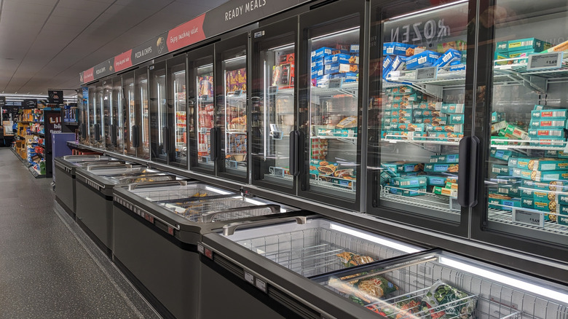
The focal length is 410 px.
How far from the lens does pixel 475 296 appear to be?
5.90ft

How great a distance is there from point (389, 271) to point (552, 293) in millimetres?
607

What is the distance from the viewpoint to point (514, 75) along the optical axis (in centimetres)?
168

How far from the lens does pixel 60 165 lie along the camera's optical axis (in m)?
6.66

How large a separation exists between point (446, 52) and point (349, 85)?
0.58 m

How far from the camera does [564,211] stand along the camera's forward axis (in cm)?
153

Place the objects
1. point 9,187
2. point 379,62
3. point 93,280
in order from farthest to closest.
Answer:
point 9,187 > point 93,280 > point 379,62

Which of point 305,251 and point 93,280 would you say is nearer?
point 305,251

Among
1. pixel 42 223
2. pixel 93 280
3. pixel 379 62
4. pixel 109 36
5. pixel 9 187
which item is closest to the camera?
pixel 379 62

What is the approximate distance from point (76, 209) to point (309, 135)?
4.70 meters

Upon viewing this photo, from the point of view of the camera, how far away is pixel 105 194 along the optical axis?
420 centimetres

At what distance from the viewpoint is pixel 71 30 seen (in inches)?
301

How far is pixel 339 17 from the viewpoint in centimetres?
220

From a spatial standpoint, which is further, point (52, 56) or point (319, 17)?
point (52, 56)

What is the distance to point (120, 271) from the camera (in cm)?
405

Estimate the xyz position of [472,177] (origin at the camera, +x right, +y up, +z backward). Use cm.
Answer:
(73, -7, -158)

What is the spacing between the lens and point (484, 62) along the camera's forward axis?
1540 mm

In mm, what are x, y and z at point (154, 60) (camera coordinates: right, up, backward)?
(-1499, 1138, -4719)

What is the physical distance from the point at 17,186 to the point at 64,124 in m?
2.27

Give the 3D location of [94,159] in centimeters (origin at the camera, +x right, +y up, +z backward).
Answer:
(-306, -1, -659)

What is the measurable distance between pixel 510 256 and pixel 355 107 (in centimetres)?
140

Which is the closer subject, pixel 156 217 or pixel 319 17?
pixel 319 17

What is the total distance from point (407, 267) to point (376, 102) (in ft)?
2.71
